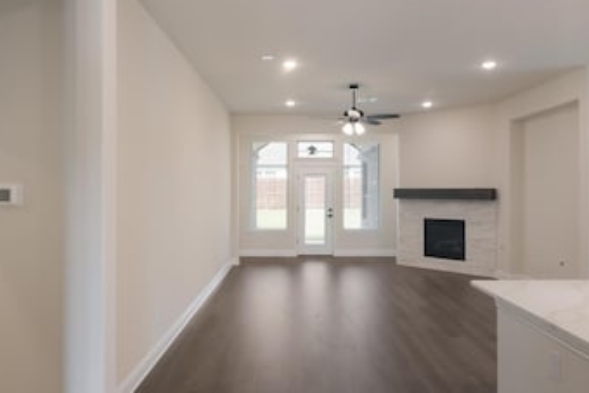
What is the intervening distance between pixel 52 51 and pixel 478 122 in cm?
696

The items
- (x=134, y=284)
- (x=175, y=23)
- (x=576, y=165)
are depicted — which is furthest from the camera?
(x=576, y=165)

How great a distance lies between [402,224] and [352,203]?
1.10 meters

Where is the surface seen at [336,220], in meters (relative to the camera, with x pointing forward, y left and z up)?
(8.89, -0.85, -0.48)

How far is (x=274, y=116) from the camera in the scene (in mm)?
8454

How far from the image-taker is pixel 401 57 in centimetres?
481

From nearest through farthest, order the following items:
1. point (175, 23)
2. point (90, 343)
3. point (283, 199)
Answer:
point (90, 343)
point (175, 23)
point (283, 199)

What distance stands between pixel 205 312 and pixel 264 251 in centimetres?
370

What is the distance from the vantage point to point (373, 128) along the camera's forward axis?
8643 mm

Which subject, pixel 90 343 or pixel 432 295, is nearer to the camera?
pixel 90 343

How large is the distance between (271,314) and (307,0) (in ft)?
11.0

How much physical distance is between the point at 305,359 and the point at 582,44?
4070 mm

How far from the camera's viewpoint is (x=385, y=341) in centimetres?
416

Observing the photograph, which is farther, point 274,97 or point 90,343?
point 274,97

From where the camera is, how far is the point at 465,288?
6421 mm

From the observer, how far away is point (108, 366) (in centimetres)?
217

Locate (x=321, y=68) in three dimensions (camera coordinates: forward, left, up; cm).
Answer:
(519, -32, 151)

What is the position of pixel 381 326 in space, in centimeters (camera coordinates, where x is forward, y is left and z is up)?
(464, -92, -136)

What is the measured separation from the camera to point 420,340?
13.8 feet

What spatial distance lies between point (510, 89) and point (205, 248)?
4894 millimetres

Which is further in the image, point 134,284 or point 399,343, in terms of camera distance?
point 399,343

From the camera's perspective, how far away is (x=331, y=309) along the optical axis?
5.28 metres

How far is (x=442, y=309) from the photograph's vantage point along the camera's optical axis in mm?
5315
